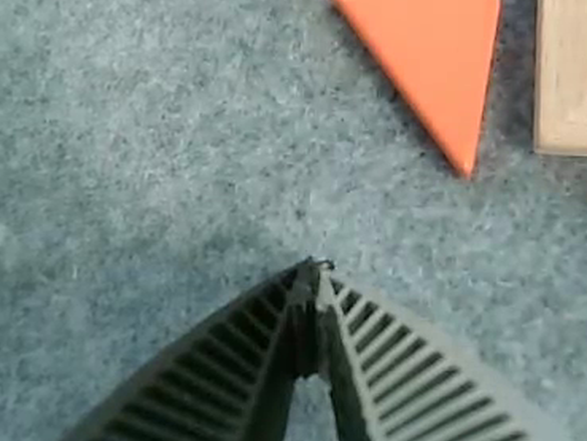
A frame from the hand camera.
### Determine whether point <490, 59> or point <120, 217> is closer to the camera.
Point <490, 59>.

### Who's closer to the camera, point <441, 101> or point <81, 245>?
Point <441, 101>.

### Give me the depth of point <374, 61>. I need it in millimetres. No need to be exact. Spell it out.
One hundred forty-three millimetres.

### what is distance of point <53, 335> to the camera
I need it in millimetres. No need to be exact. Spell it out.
One hundred fifty-three millimetres.

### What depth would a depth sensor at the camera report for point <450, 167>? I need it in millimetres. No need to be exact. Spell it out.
One hundred thirty-seven millimetres.

